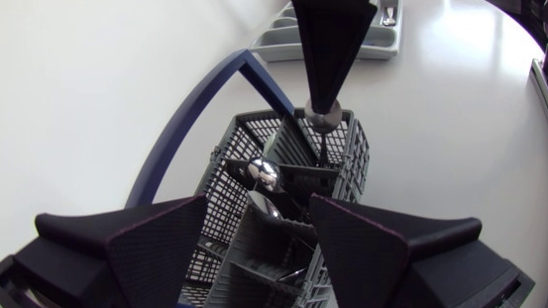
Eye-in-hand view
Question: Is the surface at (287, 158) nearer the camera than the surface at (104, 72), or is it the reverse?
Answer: The surface at (287, 158).

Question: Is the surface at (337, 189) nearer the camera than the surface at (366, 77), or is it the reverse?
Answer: The surface at (337, 189).

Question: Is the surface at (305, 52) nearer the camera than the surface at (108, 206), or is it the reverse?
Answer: The surface at (305, 52).

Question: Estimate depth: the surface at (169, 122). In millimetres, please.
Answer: 130 mm.

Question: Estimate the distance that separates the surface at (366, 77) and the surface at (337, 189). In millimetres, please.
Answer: 280 mm.

